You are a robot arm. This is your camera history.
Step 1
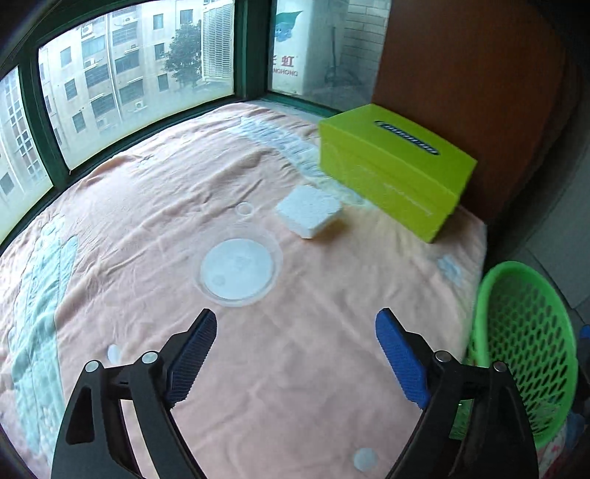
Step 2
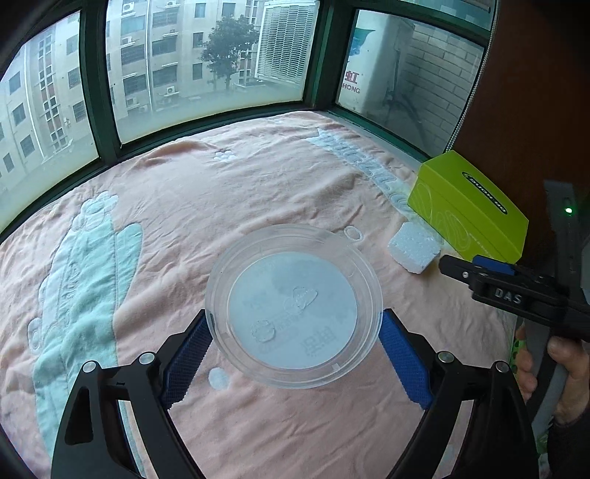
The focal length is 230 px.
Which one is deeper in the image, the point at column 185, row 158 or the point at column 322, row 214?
the point at column 185, row 158
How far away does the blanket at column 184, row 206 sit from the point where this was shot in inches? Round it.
11 inches
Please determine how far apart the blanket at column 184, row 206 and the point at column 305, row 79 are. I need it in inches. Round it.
23 inches
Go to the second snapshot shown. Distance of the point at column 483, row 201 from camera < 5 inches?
nope
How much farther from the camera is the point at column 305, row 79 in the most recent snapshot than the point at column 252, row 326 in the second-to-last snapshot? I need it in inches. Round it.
15 inches
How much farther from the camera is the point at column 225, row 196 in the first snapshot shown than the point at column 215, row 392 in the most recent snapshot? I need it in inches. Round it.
5 inches
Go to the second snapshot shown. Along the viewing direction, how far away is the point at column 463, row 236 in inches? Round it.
11 inches
